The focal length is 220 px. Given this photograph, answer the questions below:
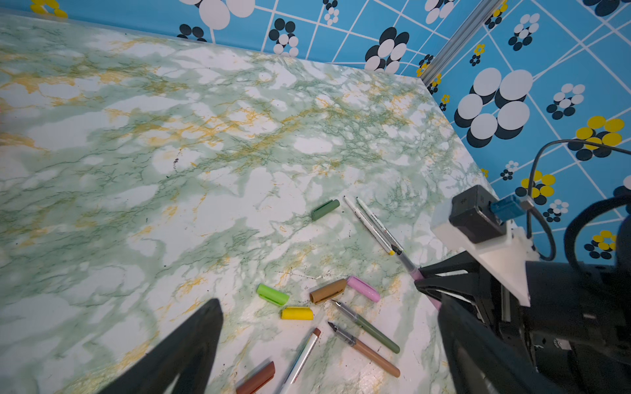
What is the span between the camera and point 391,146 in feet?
1.801

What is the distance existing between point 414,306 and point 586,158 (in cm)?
58.3

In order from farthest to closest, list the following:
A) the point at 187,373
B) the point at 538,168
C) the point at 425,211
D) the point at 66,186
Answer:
the point at 538,168 > the point at 425,211 > the point at 66,186 > the point at 187,373

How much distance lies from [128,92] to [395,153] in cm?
51.2

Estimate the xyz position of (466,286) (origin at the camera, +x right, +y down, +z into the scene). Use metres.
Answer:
(0.129, 0.093, 0.209)

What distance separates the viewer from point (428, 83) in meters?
0.848

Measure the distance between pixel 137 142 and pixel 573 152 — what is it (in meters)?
0.929

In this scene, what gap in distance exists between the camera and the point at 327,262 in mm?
342

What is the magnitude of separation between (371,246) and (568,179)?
593mm

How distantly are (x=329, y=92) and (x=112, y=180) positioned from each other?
1.406 ft

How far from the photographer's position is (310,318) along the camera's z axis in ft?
0.944

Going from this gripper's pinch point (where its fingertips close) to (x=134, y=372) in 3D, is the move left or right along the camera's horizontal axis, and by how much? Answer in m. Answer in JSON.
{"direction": "left", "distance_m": 0.050}

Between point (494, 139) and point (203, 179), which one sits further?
point (494, 139)

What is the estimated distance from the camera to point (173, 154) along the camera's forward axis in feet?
1.041

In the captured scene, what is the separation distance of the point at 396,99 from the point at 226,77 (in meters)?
0.472

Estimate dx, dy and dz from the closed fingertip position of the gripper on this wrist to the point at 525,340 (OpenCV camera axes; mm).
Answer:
(156, 68, 81)

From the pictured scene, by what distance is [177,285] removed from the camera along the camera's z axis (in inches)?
10.00

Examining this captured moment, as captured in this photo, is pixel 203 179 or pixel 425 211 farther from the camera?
pixel 425 211

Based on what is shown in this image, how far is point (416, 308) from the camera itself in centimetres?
37.2

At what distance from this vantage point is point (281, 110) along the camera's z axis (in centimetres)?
44.7

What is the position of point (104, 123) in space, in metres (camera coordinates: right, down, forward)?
(-0.304, -0.074, 0.298)

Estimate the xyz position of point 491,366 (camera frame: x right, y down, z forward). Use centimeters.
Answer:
(4.8, 5.1, 6.6)

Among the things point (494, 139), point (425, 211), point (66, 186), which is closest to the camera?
point (66, 186)

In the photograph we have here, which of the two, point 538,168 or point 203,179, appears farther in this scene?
point 538,168

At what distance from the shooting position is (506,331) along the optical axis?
0.568 ft

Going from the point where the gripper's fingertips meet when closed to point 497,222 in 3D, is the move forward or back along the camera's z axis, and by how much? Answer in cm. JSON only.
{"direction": "forward", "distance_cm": 7.1}

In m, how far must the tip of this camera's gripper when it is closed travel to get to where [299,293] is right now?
0.234
